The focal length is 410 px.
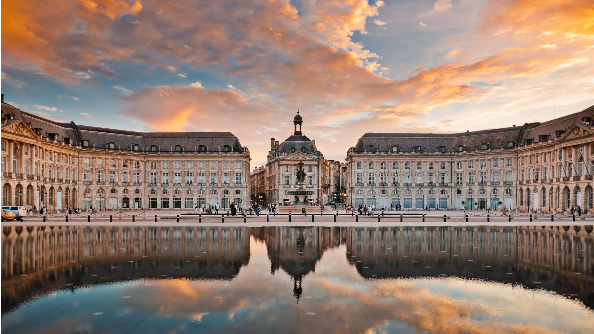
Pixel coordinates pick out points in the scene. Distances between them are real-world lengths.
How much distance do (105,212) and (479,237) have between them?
6368 cm

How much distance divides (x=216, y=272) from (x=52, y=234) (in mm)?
18556

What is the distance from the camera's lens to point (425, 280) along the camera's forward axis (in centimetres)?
1235

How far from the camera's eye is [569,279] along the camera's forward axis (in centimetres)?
1271

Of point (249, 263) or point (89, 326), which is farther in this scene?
point (249, 263)

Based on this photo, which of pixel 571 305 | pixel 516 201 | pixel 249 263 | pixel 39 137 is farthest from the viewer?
pixel 516 201

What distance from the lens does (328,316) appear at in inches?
352

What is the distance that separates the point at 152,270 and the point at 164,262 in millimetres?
1618

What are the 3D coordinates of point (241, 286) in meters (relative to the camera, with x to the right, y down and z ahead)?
(-1.56, 3.34, 11.48)

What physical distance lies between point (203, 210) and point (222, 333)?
5961cm

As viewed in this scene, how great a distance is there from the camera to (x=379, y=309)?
30.8 ft

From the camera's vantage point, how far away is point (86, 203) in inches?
3137

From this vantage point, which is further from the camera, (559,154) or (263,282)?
(559,154)

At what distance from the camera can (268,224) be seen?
35.4 metres

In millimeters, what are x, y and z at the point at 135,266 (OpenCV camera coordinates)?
(-5714, 3533, 14586)

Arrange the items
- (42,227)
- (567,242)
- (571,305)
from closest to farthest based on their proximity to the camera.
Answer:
(571,305), (567,242), (42,227)

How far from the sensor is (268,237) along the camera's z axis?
2494 cm

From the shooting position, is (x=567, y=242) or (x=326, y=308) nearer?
(x=326, y=308)

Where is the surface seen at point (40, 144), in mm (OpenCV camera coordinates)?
(-40665, -3501, 65188)

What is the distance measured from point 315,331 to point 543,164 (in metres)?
76.5

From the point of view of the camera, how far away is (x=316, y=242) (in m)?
22.1

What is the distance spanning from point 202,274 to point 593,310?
10542mm

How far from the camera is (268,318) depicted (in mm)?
8734
